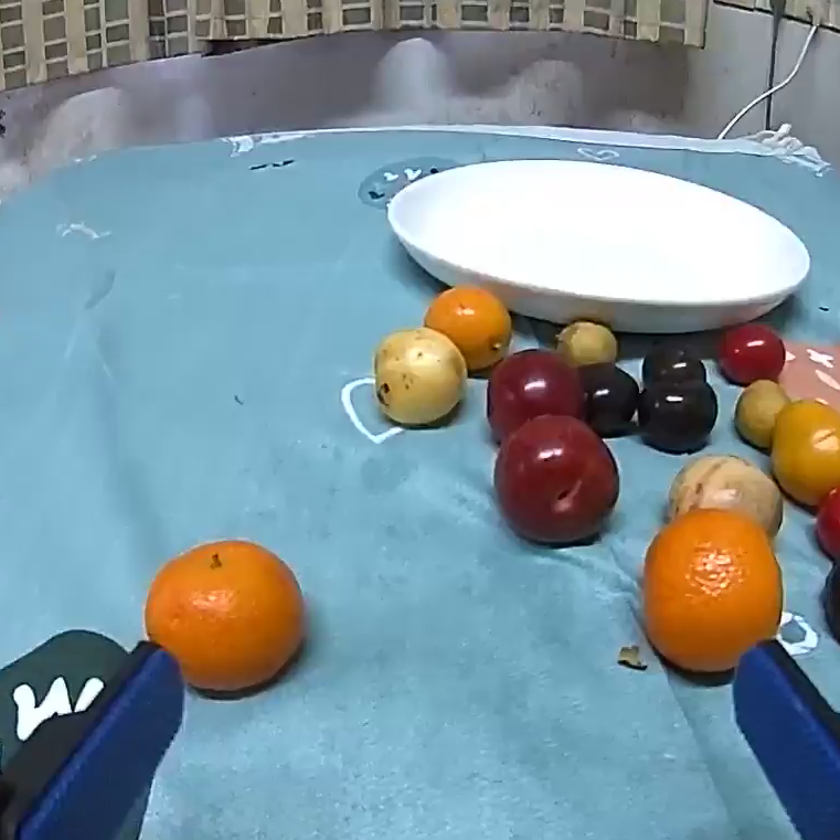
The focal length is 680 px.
Compared to the white plate near (636, 251), is the yellow round fruit near (422, 370) more to the left or to the right in this photo?
left
Is the tangerine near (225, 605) to the left or right of the yellow round fruit near (422, 370) in the image?
left
Assuming the yellow round fruit near (422, 370) stays put, should the tangerine be carried down or up in the picture to reach it?
up
If someone slid the white plate near (636, 251) over to the tangerine, would it travel up or down in the frame?
down
Is the width of the yellow round fruit near (422, 370) larger than 0.8 inches? True or false?
True
Answer farther or closer: relative to the camera, which way must the tangerine move to reach the white plate near (636, 251)?
farther
